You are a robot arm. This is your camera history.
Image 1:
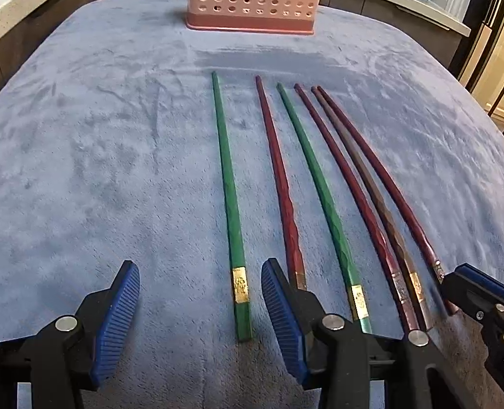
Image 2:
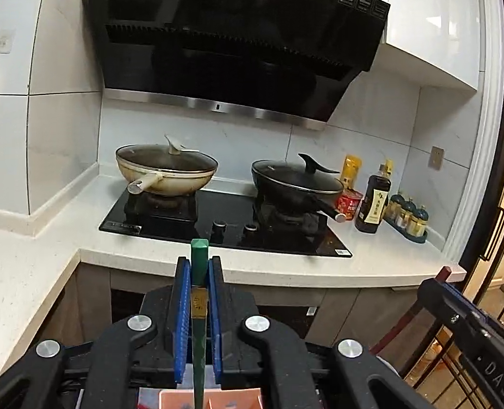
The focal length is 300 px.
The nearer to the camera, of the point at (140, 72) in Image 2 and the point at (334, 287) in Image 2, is the point at (334, 287) in Image 2.
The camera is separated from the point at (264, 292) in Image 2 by 77.9 centimeters.
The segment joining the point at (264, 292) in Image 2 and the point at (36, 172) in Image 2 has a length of 67.0 centimeters.
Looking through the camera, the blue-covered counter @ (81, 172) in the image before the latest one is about 17.8 centimeters away.
